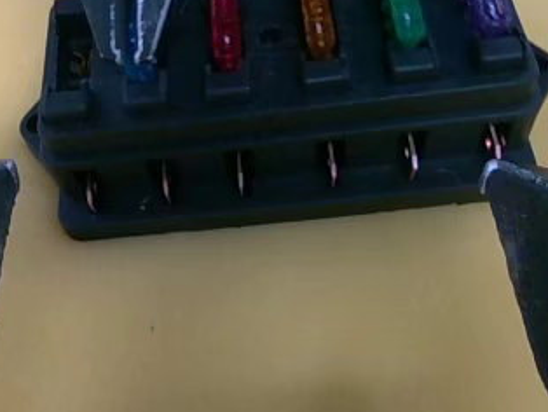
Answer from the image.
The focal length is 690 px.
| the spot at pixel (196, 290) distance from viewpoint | 136 mm. |
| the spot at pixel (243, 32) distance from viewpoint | 129 mm. |
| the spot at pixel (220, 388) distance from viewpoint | 126 mm. |
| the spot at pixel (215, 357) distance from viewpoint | 129 mm. |
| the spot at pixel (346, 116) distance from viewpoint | 129 mm. |
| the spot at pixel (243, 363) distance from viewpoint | 129 mm. |
